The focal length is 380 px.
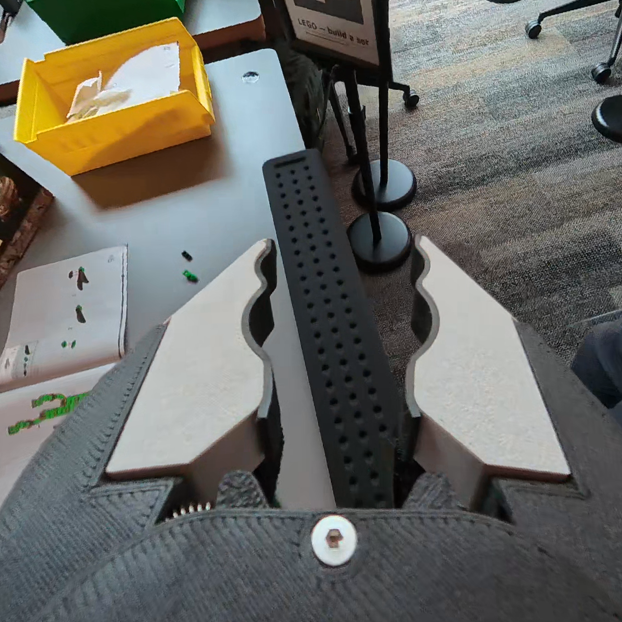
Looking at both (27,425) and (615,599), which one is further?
(27,425)

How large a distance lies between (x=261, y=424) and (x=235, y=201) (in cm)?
60.0

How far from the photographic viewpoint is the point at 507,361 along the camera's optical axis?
79mm

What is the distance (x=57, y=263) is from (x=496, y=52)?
6.316 feet

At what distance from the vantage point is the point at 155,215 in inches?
25.37

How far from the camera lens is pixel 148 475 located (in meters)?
0.068

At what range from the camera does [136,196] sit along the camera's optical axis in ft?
2.189

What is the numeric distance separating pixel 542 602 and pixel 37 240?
2.620ft

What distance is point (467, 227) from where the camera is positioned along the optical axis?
130.4cm

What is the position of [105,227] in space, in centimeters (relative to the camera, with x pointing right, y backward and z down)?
(-33.5, -65.4, -14.5)

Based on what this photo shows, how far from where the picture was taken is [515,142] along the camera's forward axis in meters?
1.389

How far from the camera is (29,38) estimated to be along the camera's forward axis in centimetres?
86.6

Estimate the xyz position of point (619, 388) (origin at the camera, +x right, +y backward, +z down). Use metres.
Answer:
(0.368, -0.431, 0.089)

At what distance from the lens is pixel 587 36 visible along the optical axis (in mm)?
1514

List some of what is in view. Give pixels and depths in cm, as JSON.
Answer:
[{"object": "yellow bin", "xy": [113, 101], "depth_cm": 65.2}, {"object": "black perforated chair armrest", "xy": [329, 312], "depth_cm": 50.7}, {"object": "grey table", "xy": [167, 214], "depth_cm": 64.2}, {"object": "open instruction booklet", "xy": [71, 312], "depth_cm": 60.2}]

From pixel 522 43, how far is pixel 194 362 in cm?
218.8

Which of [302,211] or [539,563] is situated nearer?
[539,563]

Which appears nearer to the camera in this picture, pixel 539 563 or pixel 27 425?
pixel 539 563
